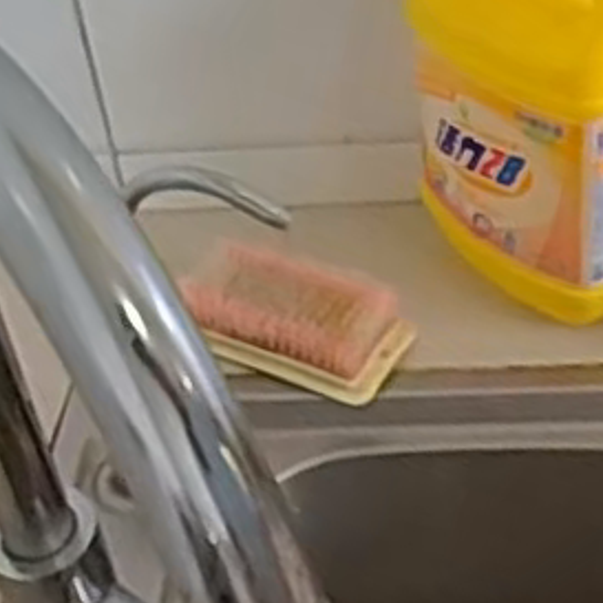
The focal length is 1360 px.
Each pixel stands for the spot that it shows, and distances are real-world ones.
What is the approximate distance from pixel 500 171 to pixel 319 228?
18.1cm

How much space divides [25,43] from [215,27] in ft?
0.35

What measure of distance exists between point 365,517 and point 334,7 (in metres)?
0.28

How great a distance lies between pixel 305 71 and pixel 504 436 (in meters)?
0.24

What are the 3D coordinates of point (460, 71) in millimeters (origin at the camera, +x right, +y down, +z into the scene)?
(80, -115, 674)

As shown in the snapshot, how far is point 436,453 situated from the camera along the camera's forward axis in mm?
712

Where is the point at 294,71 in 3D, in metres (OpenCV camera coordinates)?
(-0.004, -0.134, 0.788)

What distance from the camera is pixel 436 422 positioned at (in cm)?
71.5

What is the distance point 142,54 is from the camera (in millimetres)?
782

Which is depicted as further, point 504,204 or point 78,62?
point 78,62

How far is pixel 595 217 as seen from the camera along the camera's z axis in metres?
0.66

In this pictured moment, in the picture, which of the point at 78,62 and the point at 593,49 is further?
the point at 78,62

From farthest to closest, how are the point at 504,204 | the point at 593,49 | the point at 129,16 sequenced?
1. the point at 129,16
2. the point at 504,204
3. the point at 593,49

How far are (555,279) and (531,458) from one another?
0.306ft

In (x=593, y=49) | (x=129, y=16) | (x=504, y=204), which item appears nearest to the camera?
(x=593, y=49)

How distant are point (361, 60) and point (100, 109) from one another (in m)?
0.15

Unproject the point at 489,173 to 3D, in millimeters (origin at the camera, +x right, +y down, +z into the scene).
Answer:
(96, -66, 692)

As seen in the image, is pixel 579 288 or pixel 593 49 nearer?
pixel 593 49

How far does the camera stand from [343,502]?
0.73 m

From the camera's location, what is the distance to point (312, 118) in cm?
80.5

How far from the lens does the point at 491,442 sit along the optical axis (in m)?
0.71

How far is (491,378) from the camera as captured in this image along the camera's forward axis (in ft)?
2.36

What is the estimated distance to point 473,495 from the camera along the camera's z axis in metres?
0.72
